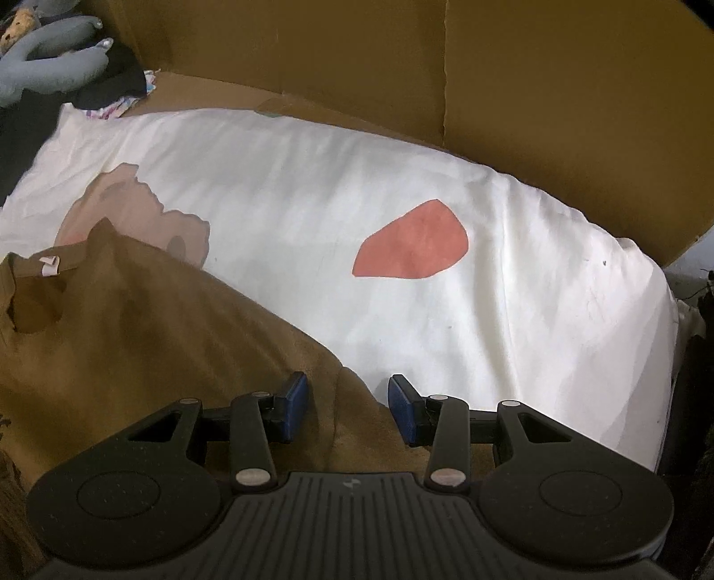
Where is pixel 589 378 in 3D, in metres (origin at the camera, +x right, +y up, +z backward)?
(0.132, -0.042, -0.150)

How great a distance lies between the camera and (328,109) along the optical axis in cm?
31.3

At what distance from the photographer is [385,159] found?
9.54 inches

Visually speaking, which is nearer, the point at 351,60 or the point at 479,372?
the point at 479,372

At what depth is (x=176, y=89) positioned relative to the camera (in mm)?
390

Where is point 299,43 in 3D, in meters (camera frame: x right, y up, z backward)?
(-0.055, 0.268, -0.264)

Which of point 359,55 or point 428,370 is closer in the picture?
point 428,370

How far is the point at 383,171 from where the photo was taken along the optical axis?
23.6cm

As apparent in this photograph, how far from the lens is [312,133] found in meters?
0.267

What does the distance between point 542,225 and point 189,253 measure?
0.238 m

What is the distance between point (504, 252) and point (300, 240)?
0.129 metres

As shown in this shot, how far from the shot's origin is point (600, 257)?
170 mm

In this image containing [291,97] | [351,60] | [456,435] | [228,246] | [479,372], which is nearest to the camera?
[456,435]

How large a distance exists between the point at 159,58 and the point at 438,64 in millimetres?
543

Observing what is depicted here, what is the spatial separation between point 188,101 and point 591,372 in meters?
0.531

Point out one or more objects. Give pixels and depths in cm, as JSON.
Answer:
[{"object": "white sheet", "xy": [312, 179], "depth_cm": 23.6}]

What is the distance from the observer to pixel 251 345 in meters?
0.141

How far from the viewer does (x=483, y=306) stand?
0.582 ft
